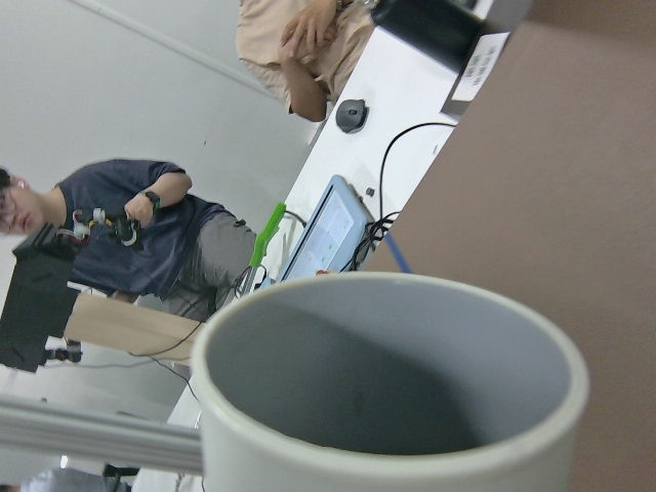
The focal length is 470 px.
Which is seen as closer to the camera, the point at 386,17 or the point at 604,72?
the point at 604,72

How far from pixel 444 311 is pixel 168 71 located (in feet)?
7.530

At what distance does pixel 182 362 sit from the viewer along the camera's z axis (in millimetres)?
1354

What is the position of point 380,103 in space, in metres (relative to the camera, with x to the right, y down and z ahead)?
(0.100, -0.274, 0.916)

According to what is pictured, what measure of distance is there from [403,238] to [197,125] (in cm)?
200.0

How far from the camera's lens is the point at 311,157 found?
1.180 metres

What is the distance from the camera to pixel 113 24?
2.015m

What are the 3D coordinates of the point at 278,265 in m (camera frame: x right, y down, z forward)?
(-0.120, 0.051, 1.117)

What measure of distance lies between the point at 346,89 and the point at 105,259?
100.6cm

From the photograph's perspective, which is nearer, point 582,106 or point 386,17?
point 582,106

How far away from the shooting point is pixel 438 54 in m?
0.594

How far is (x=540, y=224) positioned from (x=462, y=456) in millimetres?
305

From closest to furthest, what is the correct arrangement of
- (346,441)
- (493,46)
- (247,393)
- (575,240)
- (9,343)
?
1. (247,393)
2. (346,441)
3. (575,240)
4. (493,46)
5. (9,343)

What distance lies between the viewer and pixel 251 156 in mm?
2407

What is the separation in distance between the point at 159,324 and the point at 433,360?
1.309 meters

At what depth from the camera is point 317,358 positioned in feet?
0.469

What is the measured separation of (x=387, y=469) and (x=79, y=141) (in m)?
2.449

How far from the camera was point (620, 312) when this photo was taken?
0.895ft

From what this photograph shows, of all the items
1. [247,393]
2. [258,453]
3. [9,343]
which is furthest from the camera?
[9,343]

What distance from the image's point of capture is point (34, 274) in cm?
113.2

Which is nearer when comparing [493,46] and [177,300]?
[493,46]

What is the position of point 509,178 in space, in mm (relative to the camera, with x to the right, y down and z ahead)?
(148, -54, 389)

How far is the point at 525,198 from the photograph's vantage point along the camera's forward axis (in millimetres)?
368
